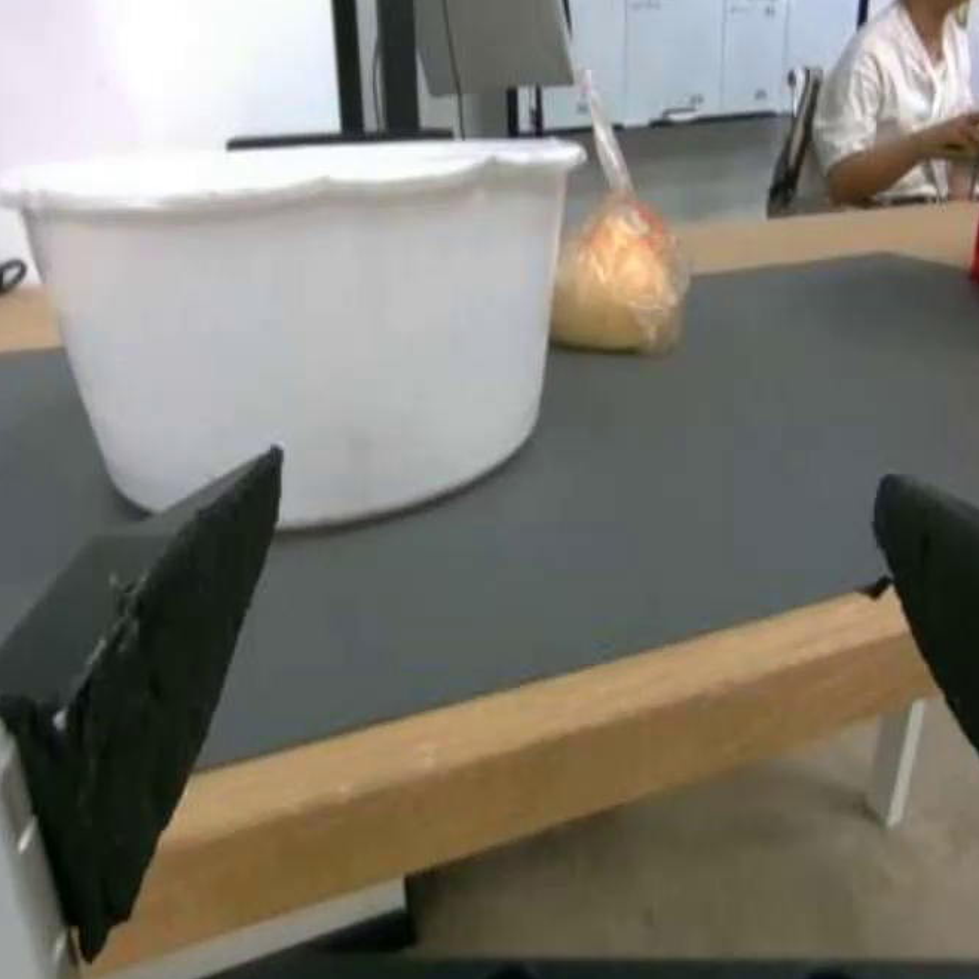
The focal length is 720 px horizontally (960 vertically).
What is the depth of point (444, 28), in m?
1.881
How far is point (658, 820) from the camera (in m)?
1.218
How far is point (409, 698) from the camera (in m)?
0.199
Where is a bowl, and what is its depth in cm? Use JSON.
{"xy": [296, 321], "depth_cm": 23.0}
